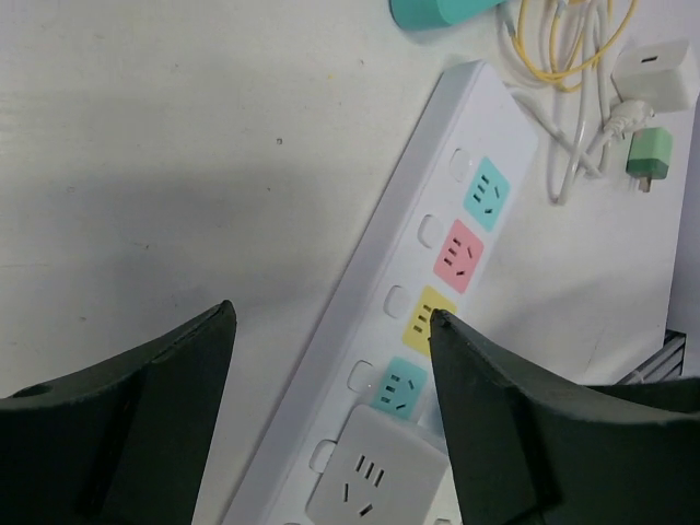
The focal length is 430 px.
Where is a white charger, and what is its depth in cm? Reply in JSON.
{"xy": [657, 73], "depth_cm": 36.4}
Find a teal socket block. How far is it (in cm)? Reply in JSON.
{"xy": [413, 15], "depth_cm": 21.7}
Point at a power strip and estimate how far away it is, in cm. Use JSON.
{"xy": [419, 261], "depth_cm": 22.4}
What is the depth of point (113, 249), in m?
0.164
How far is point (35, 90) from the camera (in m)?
0.142
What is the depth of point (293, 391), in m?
0.215
